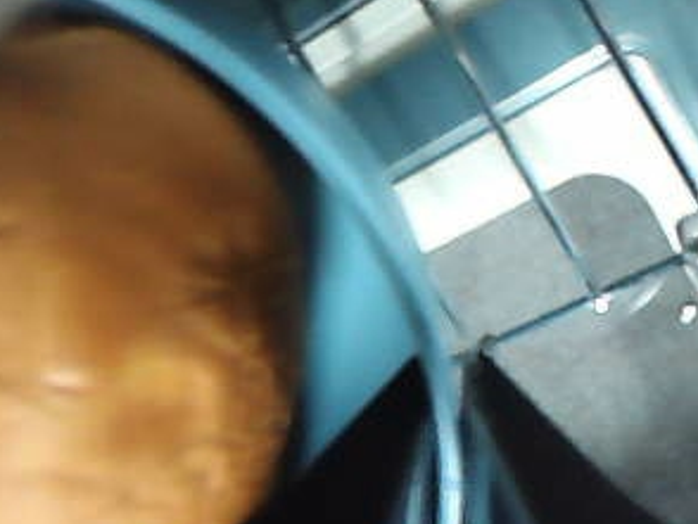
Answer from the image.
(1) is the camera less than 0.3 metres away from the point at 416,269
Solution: Yes.
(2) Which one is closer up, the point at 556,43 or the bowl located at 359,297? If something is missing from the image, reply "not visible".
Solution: From the camera's viewpoint, the closer of the point at 556,43 and the bowl located at 359,297 is the bowl located at 359,297.
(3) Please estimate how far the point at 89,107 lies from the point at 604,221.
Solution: Measured point to point, the point at 89,107 and the point at 604,221 are 0.143 metres apart.
